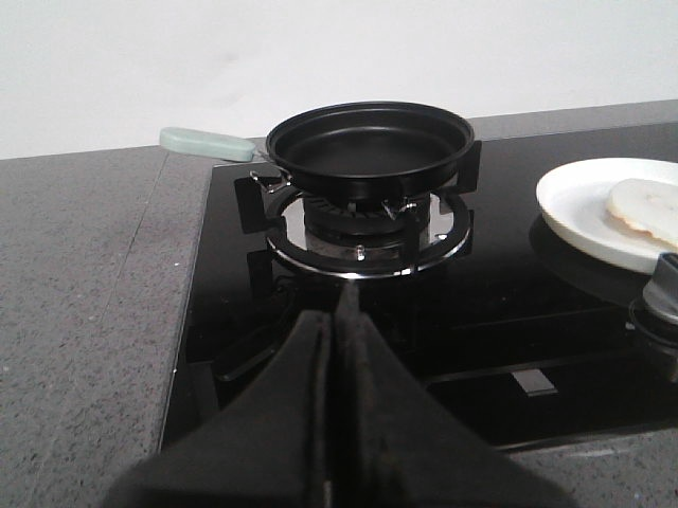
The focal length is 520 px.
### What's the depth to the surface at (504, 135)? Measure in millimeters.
656 millimetres

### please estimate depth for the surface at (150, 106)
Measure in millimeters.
651 millimetres

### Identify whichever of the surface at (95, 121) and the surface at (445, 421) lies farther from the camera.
the surface at (95, 121)

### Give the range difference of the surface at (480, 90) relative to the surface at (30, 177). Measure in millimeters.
109 millimetres

